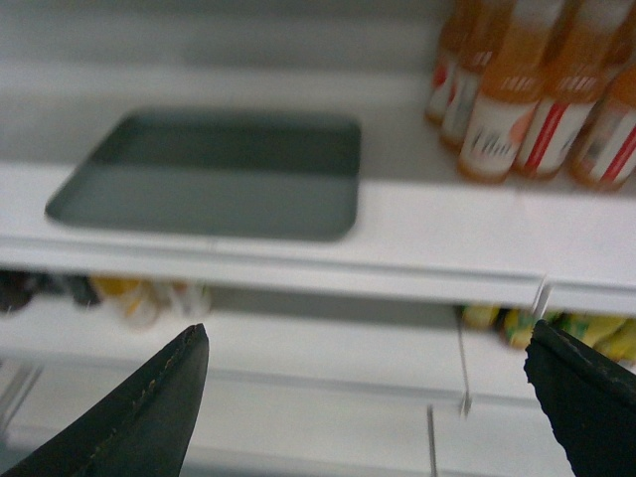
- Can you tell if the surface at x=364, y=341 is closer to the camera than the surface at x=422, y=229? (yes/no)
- no
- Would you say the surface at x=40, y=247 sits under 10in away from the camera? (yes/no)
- no
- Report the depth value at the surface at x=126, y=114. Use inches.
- approximately 23.4in
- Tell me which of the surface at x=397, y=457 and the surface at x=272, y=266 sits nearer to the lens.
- the surface at x=272, y=266
